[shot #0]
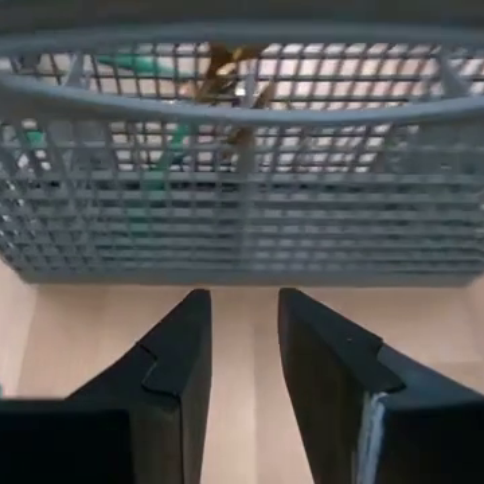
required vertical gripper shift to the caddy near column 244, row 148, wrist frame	0.027 metres up
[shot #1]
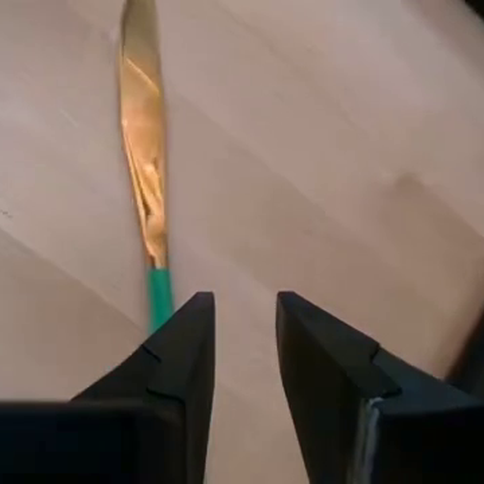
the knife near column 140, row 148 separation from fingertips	0.114 metres
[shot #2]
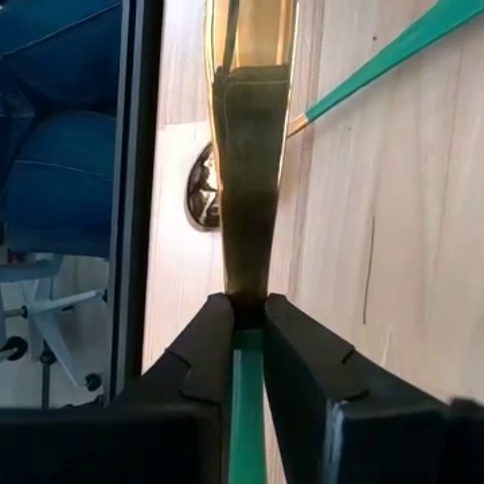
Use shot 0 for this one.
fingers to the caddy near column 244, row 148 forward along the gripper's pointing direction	0.094 metres
